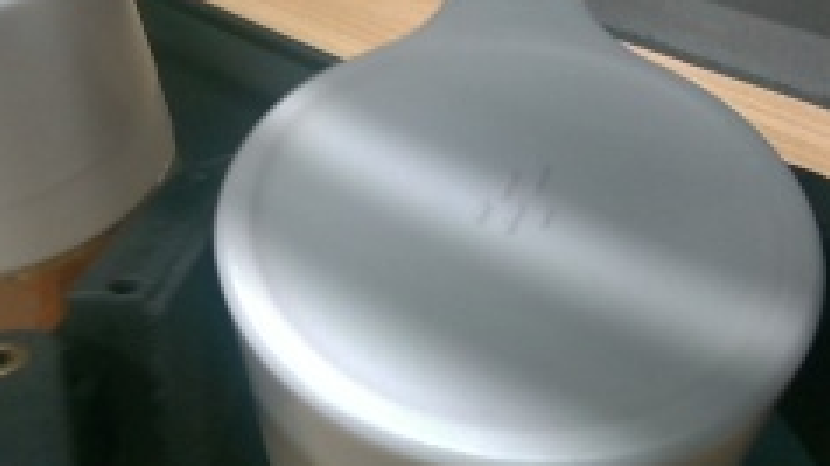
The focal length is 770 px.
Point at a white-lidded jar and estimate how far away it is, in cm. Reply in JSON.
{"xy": [520, 247], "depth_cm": 7.5}
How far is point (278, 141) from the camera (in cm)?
8.5
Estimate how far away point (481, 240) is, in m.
0.07
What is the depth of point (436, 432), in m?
0.06
